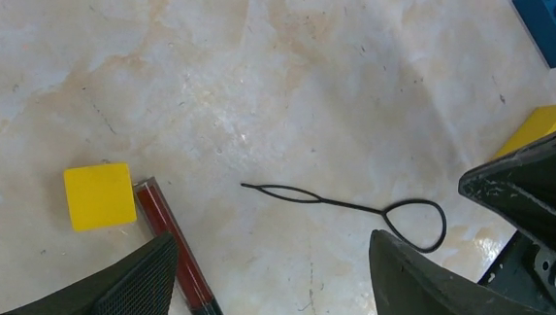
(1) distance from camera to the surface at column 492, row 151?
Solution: Looks like 0.299 meters.
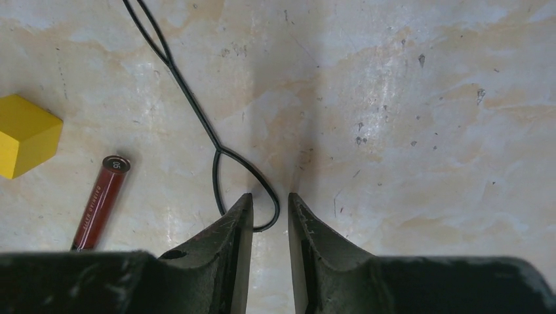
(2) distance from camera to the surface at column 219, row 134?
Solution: Looks like 0.138 meters.
